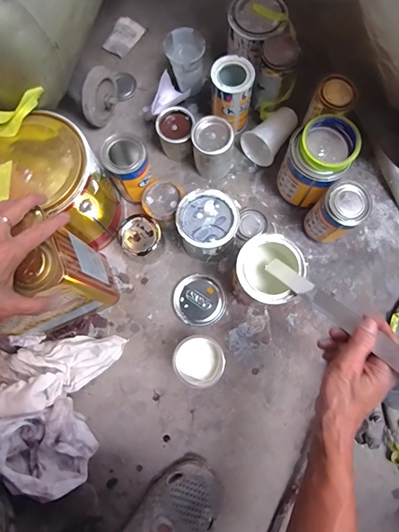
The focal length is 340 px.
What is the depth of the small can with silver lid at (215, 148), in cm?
64.2
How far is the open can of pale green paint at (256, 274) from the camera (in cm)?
57.1
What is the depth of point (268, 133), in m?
0.633
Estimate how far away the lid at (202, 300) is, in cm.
62.5
